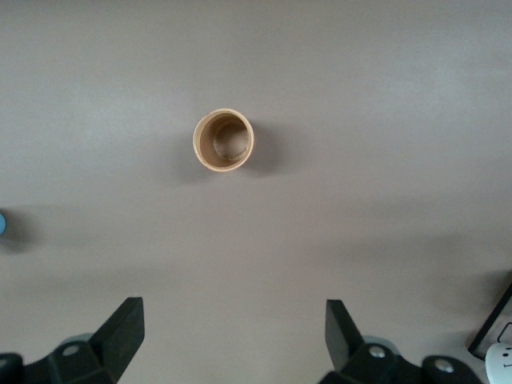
Prompt: What left/right and up/down correction puts the brown cup dead ahead of the jaws, in inches? Don't use digits.
Response: Left: two inches; up: five inches.

Prompt: Tell me the along-axis distance from the gripper's tips to the brown cup. (in inches) Don't use digits.
Response: Fifteen inches.

